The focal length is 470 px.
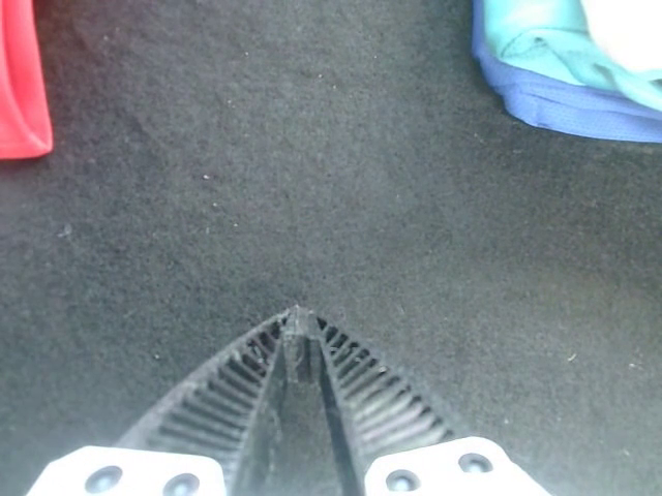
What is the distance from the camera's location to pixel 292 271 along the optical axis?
146 mm

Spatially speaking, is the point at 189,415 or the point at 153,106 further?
the point at 153,106

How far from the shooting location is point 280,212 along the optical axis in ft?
0.491

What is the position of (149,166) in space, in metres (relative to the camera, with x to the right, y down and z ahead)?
(-0.056, -0.023, 0.150)

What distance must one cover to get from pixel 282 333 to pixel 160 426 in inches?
1.47

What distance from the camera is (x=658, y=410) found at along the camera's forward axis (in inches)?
5.69

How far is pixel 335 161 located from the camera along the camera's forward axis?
0.507ft

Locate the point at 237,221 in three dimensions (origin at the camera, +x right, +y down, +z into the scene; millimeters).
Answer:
(-28, -6, 148)

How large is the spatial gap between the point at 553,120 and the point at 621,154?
0.028 meters

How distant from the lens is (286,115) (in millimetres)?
157

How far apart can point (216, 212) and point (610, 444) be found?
13.9 centimetres

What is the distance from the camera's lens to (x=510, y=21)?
13.2 cm

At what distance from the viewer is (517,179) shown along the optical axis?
15.8cm

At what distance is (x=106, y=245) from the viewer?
14.4 cm

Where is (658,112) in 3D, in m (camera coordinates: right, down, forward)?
(0.109, -0.042, 0.154)

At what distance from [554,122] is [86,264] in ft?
0.515

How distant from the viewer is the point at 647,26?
0.102m

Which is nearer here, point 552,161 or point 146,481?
point 146,481

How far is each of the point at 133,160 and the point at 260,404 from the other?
0.094 m

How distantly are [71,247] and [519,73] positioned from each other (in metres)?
0.148

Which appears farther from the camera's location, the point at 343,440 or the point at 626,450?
the point at 626,450
